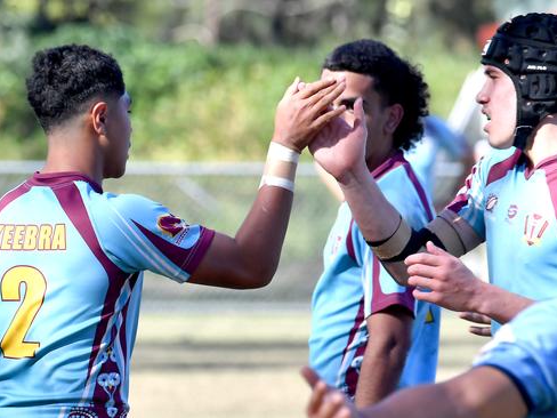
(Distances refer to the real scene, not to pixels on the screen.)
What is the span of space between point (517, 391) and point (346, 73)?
519 cm

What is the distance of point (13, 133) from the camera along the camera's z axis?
41220mm

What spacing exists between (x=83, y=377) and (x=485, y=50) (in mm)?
1714

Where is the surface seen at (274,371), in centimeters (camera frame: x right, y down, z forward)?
(-3, 136, 2033)

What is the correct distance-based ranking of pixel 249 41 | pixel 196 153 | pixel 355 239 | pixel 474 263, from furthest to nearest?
1. pixel 249 41
2. pixel 196 153
3. pixel 474 263
4. pixel 355 239

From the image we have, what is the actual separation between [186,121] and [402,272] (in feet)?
108

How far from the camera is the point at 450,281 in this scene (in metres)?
6.43

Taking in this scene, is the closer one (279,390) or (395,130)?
(395,130)

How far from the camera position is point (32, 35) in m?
48.4

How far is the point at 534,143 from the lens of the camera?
758cm

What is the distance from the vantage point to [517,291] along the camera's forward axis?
7272mm

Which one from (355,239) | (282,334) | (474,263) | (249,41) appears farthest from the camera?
(249,41)

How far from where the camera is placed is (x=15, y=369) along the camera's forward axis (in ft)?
24.3

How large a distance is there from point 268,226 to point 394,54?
2592 millimetres

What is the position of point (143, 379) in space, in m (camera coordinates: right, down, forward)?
(-1.08, 1.37, 19.51)

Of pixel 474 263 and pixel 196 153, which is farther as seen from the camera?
pixel 196 153

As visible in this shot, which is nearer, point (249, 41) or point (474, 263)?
point (474, 263)

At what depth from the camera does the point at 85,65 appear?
310 inches

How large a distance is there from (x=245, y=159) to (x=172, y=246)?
3245 centimetres

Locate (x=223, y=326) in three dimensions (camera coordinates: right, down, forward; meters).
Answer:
(-0.60, 1.26, 26.27)

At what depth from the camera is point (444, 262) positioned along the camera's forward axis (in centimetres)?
646

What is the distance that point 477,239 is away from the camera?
814 cm

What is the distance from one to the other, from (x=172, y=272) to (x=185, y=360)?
14.0 metres
